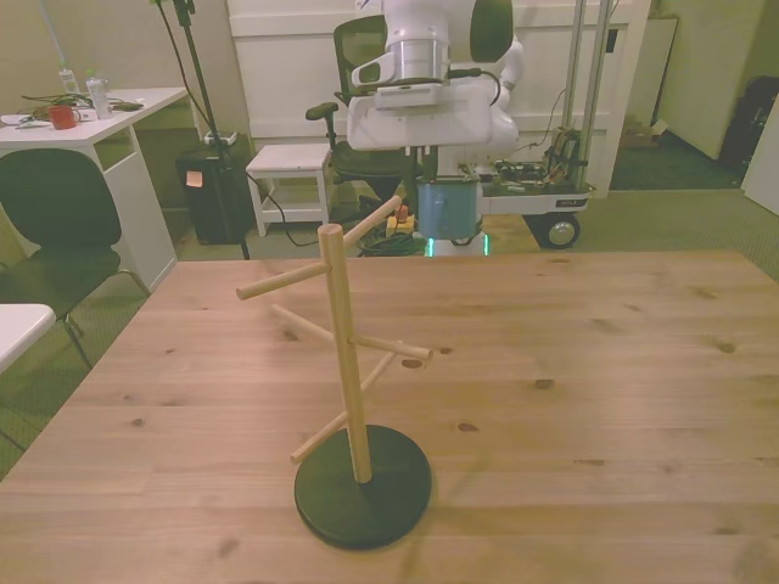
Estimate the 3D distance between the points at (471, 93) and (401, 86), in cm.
9.2
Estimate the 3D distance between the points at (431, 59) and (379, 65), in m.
0.069
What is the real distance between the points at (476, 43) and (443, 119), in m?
0.137
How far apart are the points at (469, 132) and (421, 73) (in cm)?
9.4
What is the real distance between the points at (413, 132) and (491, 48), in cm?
16.9
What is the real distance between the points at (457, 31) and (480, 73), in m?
0.093
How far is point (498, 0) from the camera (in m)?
0.641
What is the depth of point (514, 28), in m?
0.666
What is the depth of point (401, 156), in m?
0.656
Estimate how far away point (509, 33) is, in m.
0.661
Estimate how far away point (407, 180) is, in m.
0.659
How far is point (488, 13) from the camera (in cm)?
64.2
